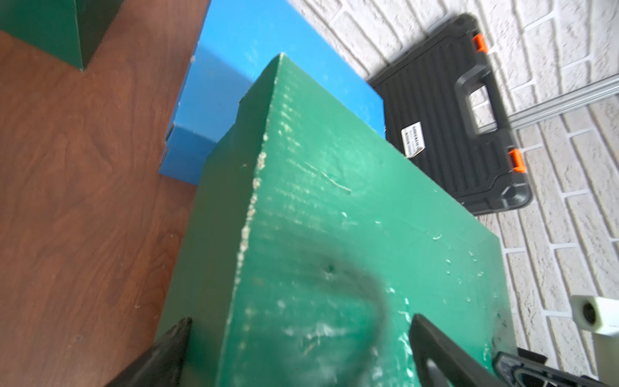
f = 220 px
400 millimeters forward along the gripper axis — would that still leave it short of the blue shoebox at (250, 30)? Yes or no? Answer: no
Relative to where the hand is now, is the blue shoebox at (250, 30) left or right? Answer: left
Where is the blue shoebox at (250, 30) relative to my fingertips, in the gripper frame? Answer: 65 millimeters to the left, then 138 millimeters up, then 248 millimeters forward
